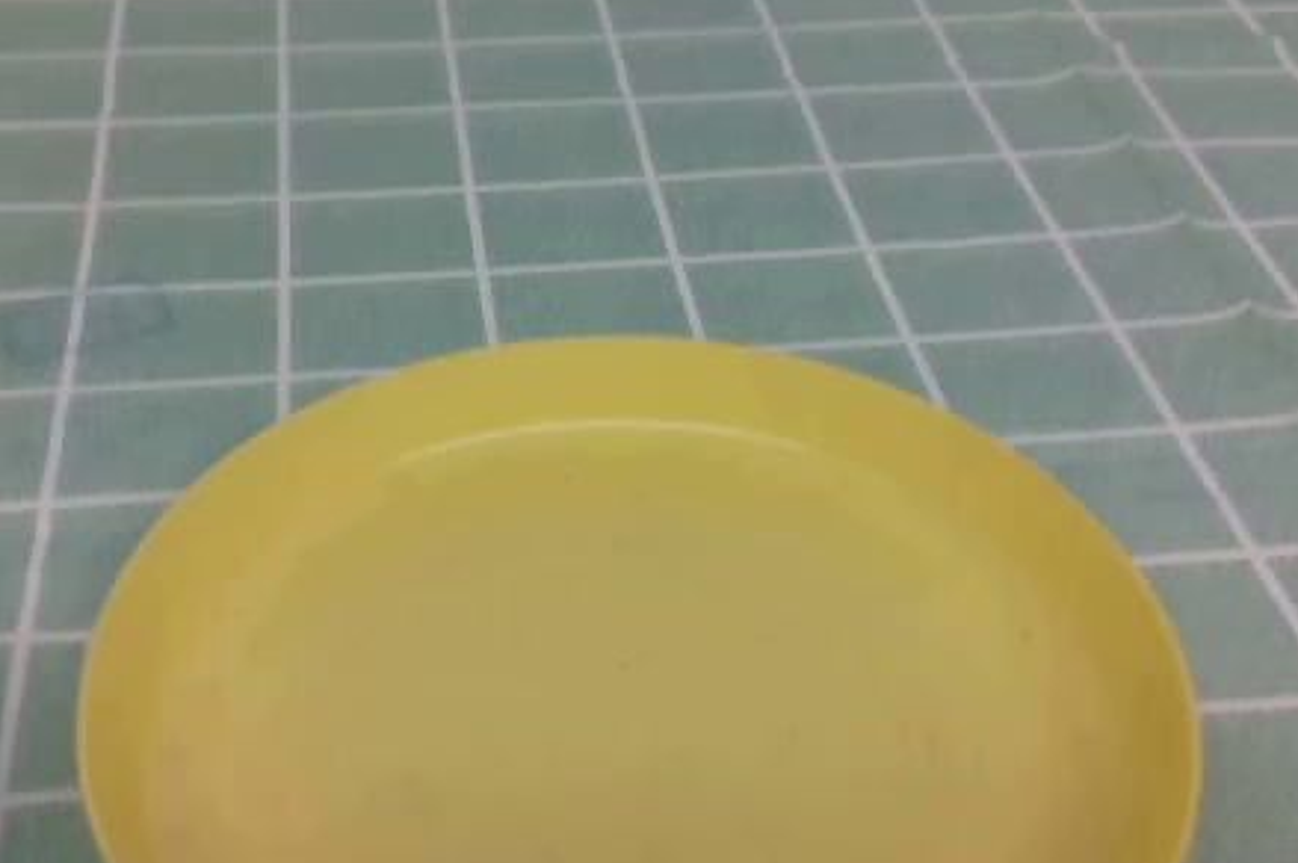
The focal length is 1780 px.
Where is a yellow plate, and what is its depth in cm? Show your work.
Location: (640, 740)
Endpoints: (78, 749), (1198, 749)
Apparent size = 1198 - 78 = 1120 px
Physical size ≈ 18.6 cm
Distance from the camera = focal length · physical size / apparent size = 1780 · 18.6 / 1120 = 29.6 cm
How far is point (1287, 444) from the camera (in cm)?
38.5
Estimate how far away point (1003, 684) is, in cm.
32.9
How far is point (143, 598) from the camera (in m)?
0.329
